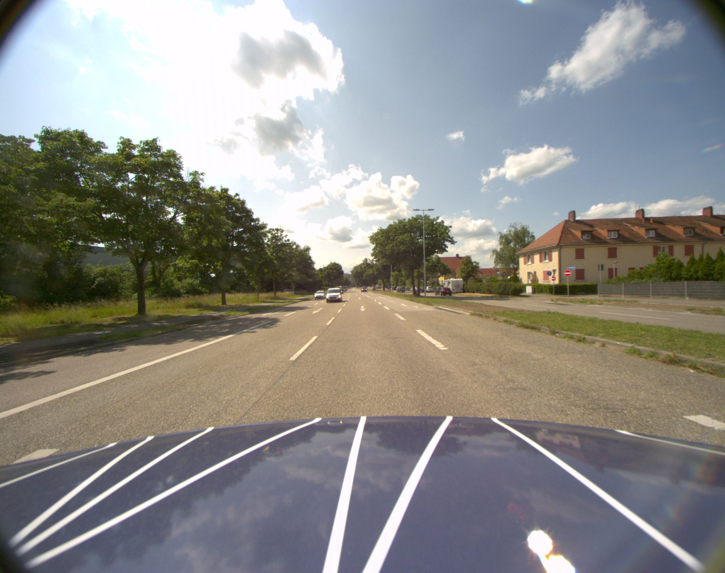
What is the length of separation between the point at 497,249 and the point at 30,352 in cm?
5968

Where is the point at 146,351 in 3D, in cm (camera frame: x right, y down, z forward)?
(-704, 201, 824)

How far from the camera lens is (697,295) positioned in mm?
17111

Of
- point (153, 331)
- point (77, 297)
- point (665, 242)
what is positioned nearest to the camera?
point (153, 331)

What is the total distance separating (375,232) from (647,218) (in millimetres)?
39319

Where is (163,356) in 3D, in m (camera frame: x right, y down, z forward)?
(-5.81, 1.95, 7.36)

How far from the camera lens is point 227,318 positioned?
17026 millimetres

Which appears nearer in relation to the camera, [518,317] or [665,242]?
[518,317]

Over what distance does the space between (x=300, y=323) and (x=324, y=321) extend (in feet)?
4.19

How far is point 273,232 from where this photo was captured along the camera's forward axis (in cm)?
4636

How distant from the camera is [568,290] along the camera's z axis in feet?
100

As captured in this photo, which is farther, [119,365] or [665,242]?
[665,242]

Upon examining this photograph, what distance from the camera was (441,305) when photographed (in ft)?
62.2

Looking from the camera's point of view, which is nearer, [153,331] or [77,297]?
[153,331]

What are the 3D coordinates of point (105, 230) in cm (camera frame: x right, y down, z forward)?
(-1234, -282, 1217)

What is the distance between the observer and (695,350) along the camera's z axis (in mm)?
5049

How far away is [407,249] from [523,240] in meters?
32.9

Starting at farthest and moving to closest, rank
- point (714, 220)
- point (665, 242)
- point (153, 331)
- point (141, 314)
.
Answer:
point (714, 220)
point (665, 242)
point (141, 314)
point (153, 331)

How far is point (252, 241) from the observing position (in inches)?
1019

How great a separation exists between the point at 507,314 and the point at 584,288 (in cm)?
2697

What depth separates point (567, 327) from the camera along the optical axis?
8177 millimetres

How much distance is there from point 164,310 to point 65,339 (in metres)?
9.65

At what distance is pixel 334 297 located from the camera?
30.6 meters
